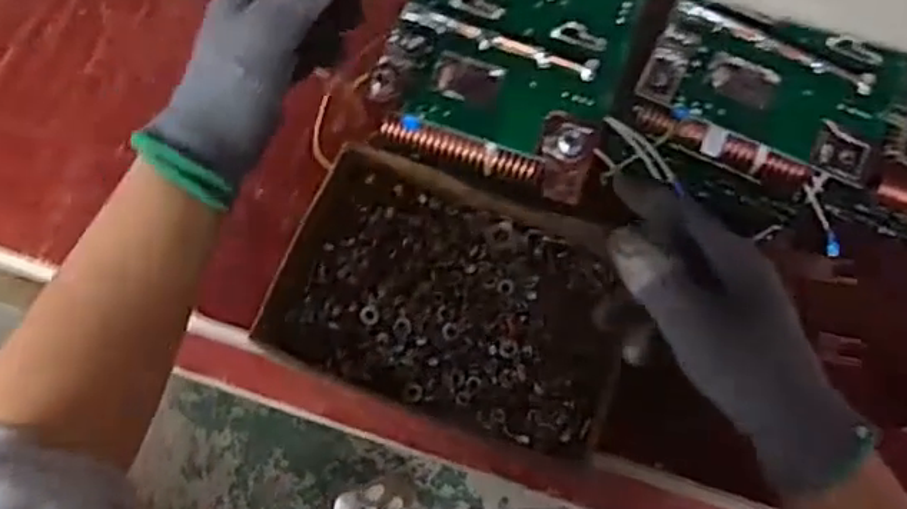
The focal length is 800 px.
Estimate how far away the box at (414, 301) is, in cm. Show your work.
Edge pixels: (286, 252), (619, 367)
Physical size ≈ 21.9 cm
Size in pixels = √((619 − 286)² + (367 − 252)²) = 352 px
Depth = focal length × physical size ÷ size in pixels = 800 × 21.9 ÷ 352 = 49.8 cm
